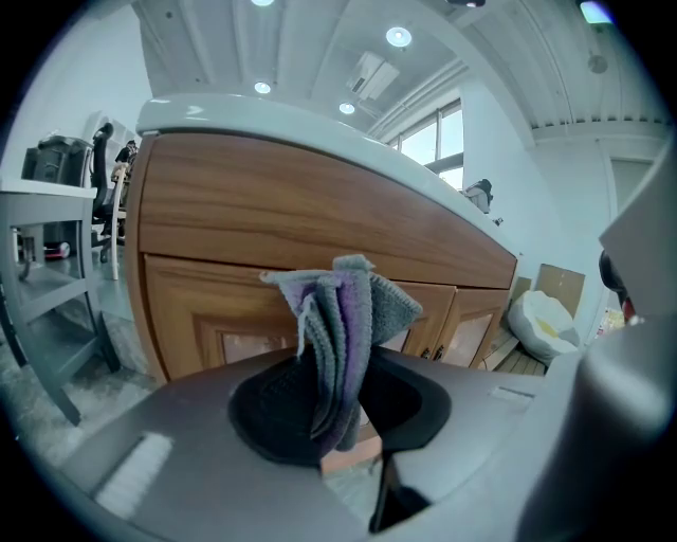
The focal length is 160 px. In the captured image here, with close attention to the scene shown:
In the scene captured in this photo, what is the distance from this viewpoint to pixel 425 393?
0.05 metres

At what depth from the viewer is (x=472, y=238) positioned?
0.16m

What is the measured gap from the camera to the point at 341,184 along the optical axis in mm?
92

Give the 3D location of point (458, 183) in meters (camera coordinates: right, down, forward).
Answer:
(2.555, -1.800, 2.711)

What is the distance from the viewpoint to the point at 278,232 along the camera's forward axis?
3.39 inches

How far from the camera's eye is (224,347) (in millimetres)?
93

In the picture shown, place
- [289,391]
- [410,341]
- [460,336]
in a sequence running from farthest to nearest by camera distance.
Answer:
[460,336], [410,341], [289,391]

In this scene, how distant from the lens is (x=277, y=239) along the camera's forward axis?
0.09 m

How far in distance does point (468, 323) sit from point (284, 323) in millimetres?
275

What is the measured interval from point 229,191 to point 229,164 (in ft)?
0.05

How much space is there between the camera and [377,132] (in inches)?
185.28

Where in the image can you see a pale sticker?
(132, 472)

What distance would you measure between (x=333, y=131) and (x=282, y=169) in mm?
41

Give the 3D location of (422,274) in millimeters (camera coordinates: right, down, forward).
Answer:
(75, 6, 134)

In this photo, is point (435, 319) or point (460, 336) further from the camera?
point (460, 336)

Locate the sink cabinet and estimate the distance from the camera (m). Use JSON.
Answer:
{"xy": [316, 213], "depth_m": 0.091}

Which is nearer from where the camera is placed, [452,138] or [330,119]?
[330,119]

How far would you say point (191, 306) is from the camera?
7.6cm

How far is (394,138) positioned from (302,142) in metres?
6.77

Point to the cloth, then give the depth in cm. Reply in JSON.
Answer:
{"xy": [341, 328], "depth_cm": 7.9}
